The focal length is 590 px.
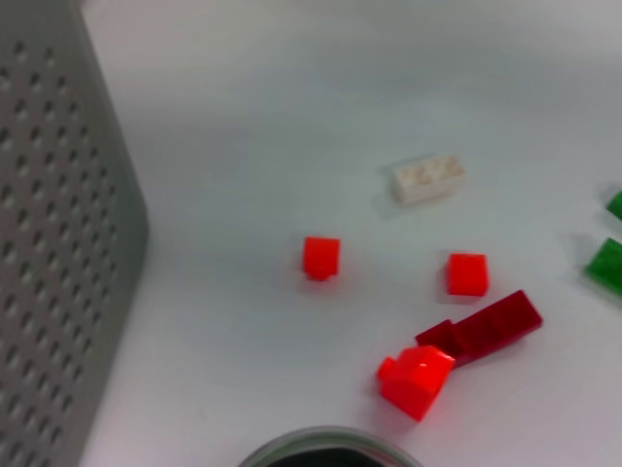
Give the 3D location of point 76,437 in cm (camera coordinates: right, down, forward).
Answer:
(-7.8, 6.8, 20.5)

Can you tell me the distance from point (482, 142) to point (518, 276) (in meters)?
0.080

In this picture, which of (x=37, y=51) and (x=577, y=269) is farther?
(x=577, y=269)

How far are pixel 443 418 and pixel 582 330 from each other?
72 millimetres

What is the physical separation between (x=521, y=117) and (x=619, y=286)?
107 millimetres

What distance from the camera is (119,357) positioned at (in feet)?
0.806

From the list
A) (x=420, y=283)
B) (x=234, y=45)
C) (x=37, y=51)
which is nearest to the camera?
(x=37, y=51)

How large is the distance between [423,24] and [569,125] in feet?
0.355

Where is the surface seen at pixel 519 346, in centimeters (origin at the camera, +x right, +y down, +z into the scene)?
(8.8, 4.5, 24.5)

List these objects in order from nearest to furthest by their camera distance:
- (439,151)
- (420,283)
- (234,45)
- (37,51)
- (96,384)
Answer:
1. (37,51)
2. (96,384)
3. (420,283)
4. (439,151)
5. (234,45)

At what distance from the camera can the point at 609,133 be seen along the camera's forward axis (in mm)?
310

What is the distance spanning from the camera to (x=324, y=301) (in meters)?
0.259

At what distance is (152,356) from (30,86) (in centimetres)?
12.6

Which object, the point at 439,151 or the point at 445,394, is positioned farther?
the point at 439,151

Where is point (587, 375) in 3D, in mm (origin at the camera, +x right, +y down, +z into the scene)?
(113, 55, 238)

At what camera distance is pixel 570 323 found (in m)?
0.251

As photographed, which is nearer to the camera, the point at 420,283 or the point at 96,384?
the point at 96,384

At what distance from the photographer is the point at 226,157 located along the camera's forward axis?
0.307 m

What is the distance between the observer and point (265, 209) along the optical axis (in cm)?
28.7

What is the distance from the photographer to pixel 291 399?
0.235 meters

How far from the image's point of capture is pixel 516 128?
313mm

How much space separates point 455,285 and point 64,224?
0.518 feet

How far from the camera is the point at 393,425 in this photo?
22.8 centimetres
